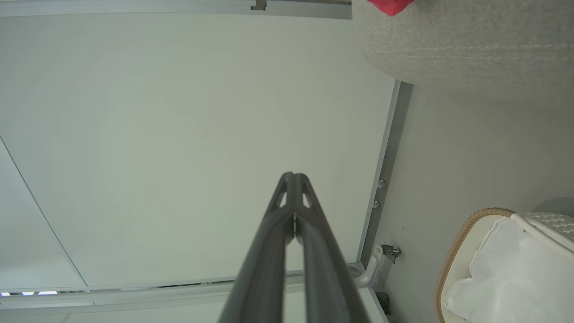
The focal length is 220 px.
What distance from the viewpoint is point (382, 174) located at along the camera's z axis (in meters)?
0.914

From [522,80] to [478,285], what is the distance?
448 mm

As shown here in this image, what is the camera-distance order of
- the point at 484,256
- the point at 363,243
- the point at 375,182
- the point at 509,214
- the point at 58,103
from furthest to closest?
the point at 363,243
the point at 375,182
the point at 58,103
the point at 484,256
the point at 509,214

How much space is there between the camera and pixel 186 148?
704mm

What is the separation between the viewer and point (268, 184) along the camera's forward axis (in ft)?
2.623

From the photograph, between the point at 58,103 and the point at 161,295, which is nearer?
the point at 58,103

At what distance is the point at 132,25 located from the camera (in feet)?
1.762

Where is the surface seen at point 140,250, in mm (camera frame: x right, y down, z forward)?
(-591, 297, 872)

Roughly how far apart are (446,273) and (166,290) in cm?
106.7

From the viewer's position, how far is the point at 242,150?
28.69 inches

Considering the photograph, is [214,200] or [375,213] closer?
[214,200]

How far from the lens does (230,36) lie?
57.9 cm

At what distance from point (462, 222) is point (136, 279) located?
4.043 ft

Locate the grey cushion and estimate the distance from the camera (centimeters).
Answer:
(448, 44), 17.7 centimeters

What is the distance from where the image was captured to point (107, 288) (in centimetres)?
94.9

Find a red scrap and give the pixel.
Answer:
[390, 5]

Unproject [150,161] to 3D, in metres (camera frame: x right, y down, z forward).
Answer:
(-0.443, -0.050, 0.709)

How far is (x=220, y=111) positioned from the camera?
665mm

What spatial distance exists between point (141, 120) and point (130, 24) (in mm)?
248
